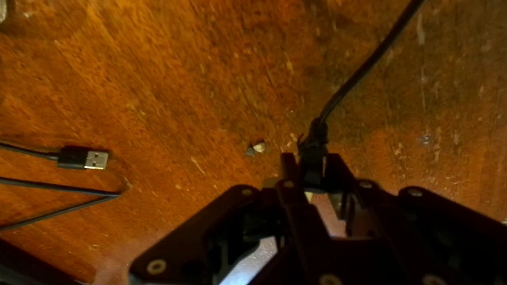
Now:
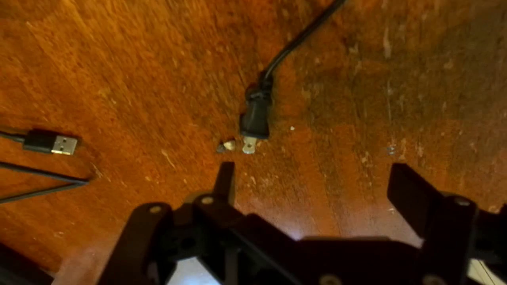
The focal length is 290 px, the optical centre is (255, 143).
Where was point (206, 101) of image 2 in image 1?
[235, 105]
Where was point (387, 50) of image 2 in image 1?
[421, 36]
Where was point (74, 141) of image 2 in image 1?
[105, 155]
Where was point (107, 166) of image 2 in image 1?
[138, 177]
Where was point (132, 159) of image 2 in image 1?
[162, 168]
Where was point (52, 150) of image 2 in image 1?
[85, 166]
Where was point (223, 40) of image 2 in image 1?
[250, 41]
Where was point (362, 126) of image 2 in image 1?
[395, 118]
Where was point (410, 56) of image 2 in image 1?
[445, 41]
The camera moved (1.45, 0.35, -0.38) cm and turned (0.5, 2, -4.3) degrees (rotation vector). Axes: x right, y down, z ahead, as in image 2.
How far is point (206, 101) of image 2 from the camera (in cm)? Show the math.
Same point in image 1: (235, 105)
Lens distortion: small
Corrected for the turn = (235, 105) rotated by (-0.5, -2, 4.3) degrees = (228, 106)
Disparity in x = 228 − 206 = 22 px
Pixels from centre = 228 − 255 = -27 px
Depth = (focal length × move right − pixels from centre × move ahead) ÷ disparity = (290 × 1.45 − (-27) × (-0.38)) ÷ 22 = (420.5 − 10.26) ÷ 22 = 410.24 ÷ 22 = 18.6 cm
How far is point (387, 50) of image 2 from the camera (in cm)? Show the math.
Same point in image 1: (421, 36)
Lens distortion: small
Corrected for the turn = (421, 36) rotated by (-0.5, -2, 4.3) degrees = (415, 53)
Disparity in x = 415 − 387 = 28 px
Pixels from centre = 415 − 255 = 160 px
Depth = (focal length × move right − pixels from centre × move ahead) ÷ disparity = (290 × 1.45 − 160 × (-0.38)) ÷ 28 = (420.5 − (-60.8)) ÷ 28 = 481.3 ÷ 28 = 17.2 cm
